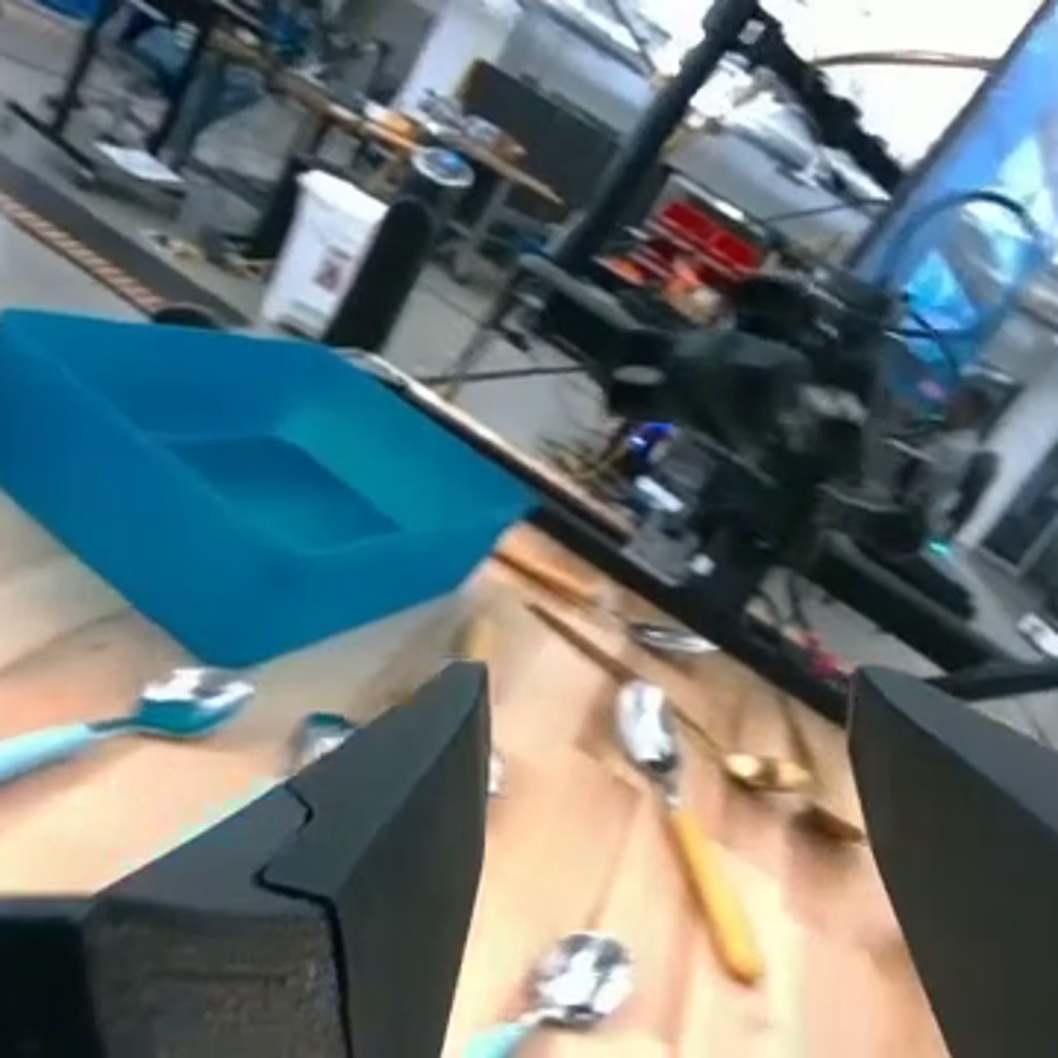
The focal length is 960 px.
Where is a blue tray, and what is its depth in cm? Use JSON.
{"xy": [257, 415], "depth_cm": 60.0}
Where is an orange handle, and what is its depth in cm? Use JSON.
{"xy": [733, 936], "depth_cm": 41.6}
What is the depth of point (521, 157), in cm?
536.7
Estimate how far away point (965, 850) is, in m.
0.08
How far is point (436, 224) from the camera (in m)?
2.01
